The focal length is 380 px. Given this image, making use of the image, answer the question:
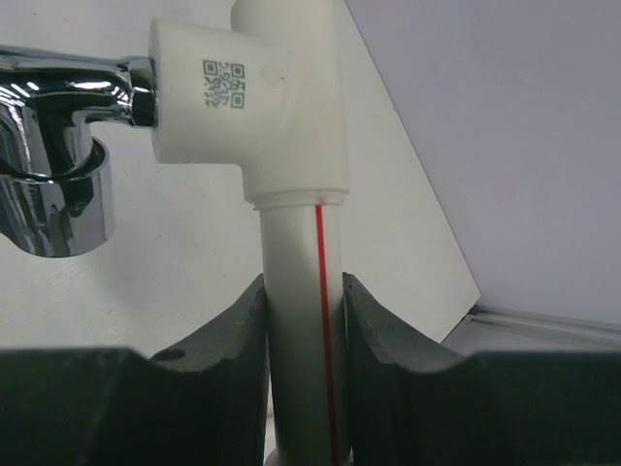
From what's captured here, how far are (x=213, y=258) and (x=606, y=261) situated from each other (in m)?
0.548

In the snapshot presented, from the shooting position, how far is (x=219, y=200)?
0.489 meters

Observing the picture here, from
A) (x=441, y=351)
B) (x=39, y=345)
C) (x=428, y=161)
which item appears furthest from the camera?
(x=428, y=161)

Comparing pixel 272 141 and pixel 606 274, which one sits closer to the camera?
pixel 272 141

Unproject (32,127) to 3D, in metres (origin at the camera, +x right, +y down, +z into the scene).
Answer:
(-0.067, -0.026, 0.090)

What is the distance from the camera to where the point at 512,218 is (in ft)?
1.999

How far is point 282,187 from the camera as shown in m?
0.114

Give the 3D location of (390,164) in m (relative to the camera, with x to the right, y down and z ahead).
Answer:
(0.134, -0.125, 0.643)

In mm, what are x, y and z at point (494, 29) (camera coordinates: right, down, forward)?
(235, -269, 483)

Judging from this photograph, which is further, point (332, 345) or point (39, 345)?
point (39, 345)

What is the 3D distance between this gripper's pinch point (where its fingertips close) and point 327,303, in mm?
33

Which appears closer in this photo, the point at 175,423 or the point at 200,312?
the point at 175,423

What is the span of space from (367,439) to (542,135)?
558 millimetres

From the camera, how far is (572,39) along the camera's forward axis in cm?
42.9

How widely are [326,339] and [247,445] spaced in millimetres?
43

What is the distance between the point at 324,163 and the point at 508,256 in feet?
2.098

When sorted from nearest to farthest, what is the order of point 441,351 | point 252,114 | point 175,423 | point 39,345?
point 175,423 < point 441,351 < point 252,114 < point 39,345

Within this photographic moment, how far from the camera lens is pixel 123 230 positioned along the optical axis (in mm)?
429

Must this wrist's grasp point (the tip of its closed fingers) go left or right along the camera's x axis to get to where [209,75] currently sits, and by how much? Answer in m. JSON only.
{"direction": "left", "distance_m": 0.026}

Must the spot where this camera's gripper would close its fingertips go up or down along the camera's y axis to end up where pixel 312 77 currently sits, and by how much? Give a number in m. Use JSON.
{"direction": "up", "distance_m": 0.066}

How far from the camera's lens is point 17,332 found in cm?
37.5

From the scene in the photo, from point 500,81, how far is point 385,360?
1.828 ft

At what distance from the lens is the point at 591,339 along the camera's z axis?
590 millimetres

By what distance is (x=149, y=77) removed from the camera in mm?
99

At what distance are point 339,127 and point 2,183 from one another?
0.093 metres

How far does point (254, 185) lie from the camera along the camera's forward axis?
11.8 centimetres

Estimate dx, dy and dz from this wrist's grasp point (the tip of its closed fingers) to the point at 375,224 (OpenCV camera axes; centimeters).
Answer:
(10.5, -4.0, 46.9)
